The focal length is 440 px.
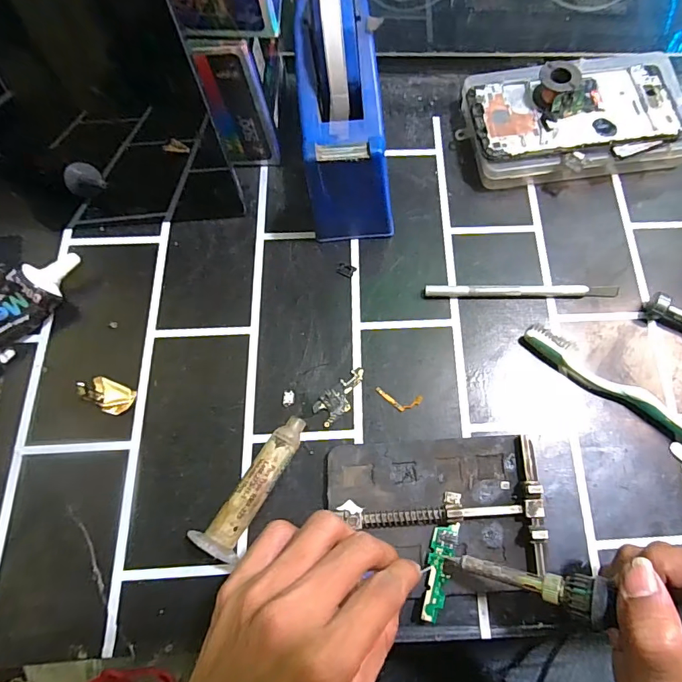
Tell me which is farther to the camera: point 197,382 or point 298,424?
point 197,382

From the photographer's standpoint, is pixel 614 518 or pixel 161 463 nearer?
pixel 614 518

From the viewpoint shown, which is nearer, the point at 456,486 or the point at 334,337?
the point at 456,486

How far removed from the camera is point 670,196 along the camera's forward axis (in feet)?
1.067

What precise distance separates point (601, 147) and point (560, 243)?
7.6 cm

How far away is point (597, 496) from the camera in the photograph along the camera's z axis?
255mm

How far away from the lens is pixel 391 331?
1.016 feet

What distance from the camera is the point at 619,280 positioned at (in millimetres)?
305

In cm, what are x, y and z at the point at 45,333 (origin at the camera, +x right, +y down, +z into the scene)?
(-19.6, -0.3, 33.4)

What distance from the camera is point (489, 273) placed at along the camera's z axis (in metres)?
0.317

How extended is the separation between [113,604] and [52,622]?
33 mm

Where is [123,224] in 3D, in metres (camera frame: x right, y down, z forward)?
(-0.159, -0.086, 0.366)

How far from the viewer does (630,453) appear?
26.1 cm

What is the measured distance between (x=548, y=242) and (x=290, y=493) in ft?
0.845

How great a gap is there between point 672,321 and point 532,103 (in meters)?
0.197

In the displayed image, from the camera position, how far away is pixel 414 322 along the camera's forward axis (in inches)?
12.20

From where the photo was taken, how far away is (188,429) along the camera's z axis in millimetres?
301

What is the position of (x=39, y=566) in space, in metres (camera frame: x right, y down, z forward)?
(-0.171, 0.133, 0.280)

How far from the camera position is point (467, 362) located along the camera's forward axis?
295 mm

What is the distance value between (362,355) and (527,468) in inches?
5.10

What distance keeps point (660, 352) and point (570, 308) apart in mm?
68
